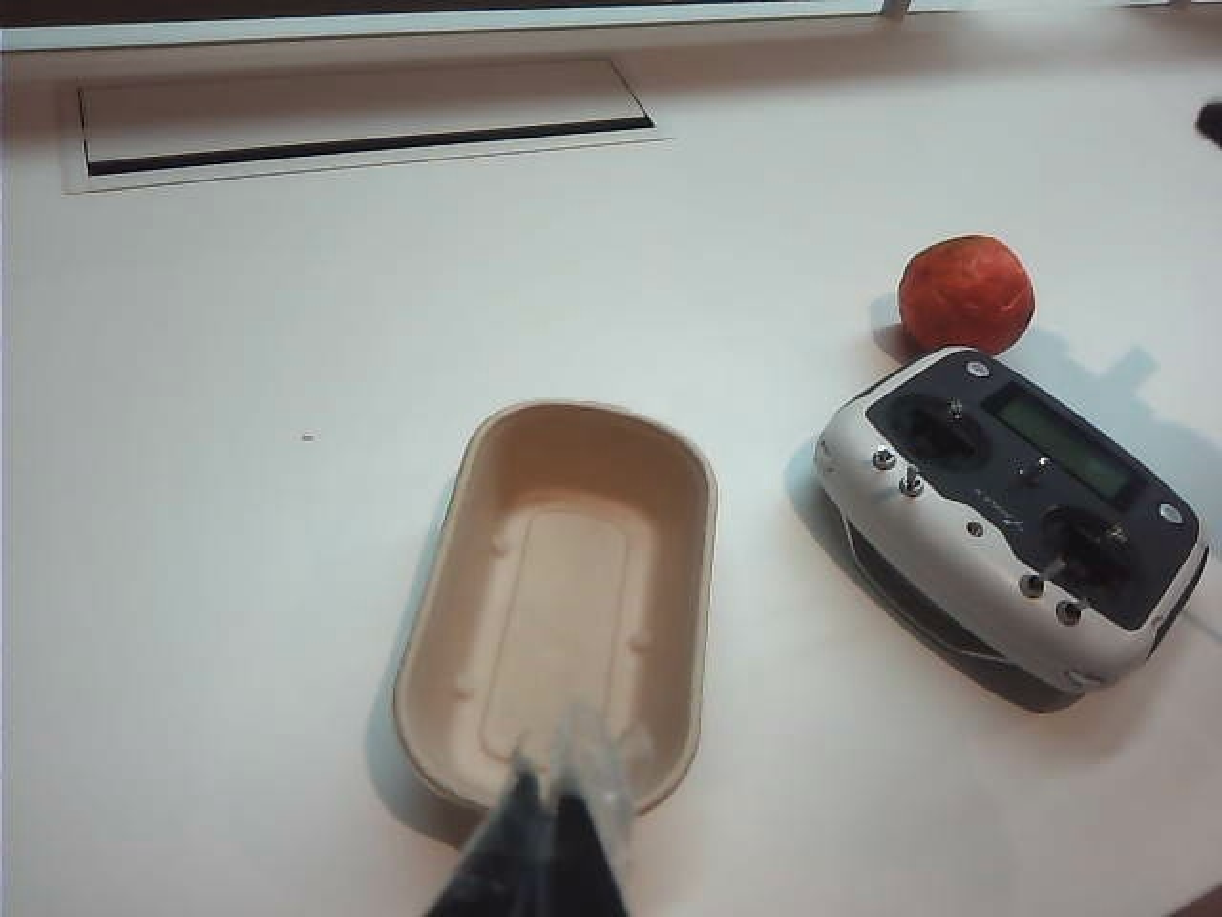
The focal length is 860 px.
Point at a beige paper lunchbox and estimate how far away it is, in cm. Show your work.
Position in the image: (566, 597)
Edge pixels: (542, 766), (570, 404)
Size in the image = sqrt((570 - 542)^2 + (766 - 404)^2) = 363 px
Real size ≈ 15.9 cm
Depth = focal length * real size / size in the image = 860 * 15.9 / 363 = 37.7 cm
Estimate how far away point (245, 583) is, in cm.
37.6
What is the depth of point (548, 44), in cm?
68.8
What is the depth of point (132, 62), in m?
0.583
